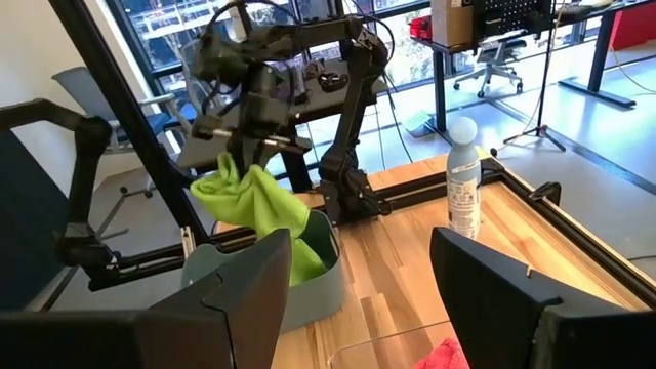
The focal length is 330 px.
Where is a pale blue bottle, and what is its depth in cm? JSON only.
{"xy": [463, 162], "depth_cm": 57.5}
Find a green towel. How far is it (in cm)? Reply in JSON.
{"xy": [247, 203], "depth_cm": 47.3}
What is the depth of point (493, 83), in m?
3.606
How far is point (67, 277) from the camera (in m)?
2.305
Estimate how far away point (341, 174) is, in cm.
73.3
